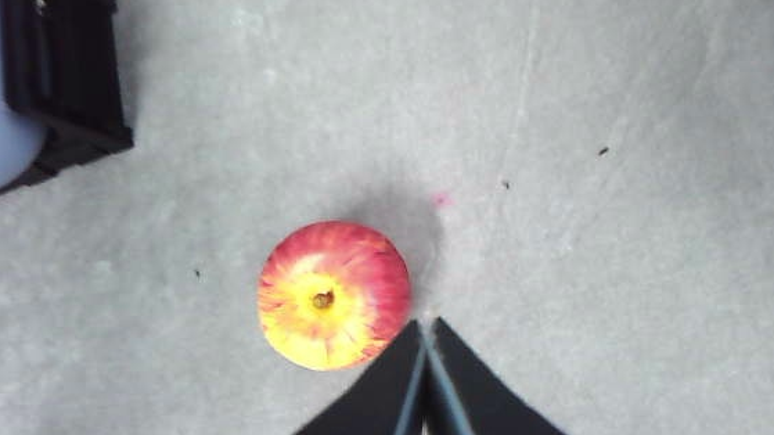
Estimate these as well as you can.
Sideways, where's the apple at pixel x=333, y=295 compared to the fingertips?
For the apple at pixel x=333, y=295: 1.8 in to the left.
Along the approach vector, what's the offset from the TCP to the apple at pixel x=333, y=295?
Estimated 5.8 in.
